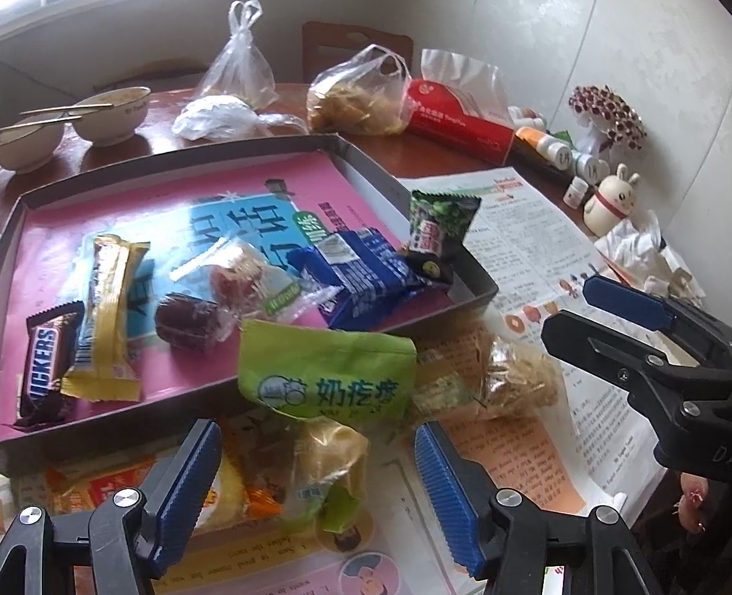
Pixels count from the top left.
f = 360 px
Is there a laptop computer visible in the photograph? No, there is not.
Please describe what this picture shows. Several wrapped snacks lie in and around a shallow pink-lined box on a table with newspaper, bowls and plastic bags, while black gripper jaws with blue pads reach in from the edges.
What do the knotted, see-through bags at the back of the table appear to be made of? They appear to be made of thin plastic.
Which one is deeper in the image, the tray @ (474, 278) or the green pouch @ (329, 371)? The tray
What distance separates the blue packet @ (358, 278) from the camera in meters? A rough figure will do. 0.19 m
